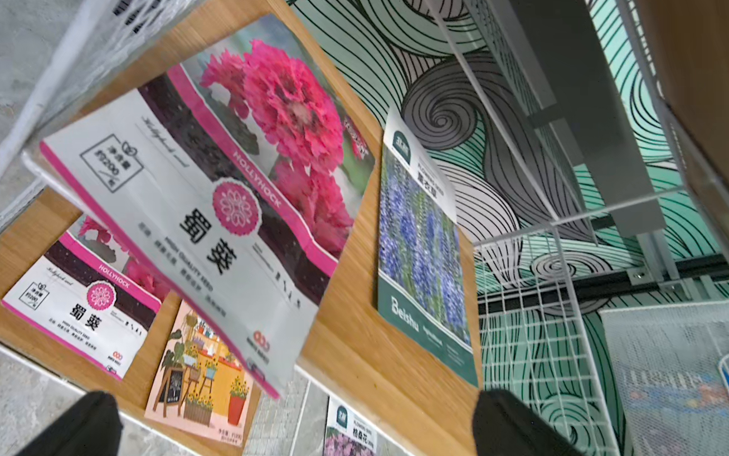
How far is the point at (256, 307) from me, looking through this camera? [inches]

5.7 inches from the camera.

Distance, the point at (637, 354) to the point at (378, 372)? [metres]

Somewhere around 0.585 metres.

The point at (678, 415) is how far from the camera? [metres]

Approximately 0.591 metres.

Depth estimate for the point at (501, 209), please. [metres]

That's 0.672 metres.

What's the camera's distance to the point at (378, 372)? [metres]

Roughly 0.201 metres.

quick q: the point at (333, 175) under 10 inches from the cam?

yes

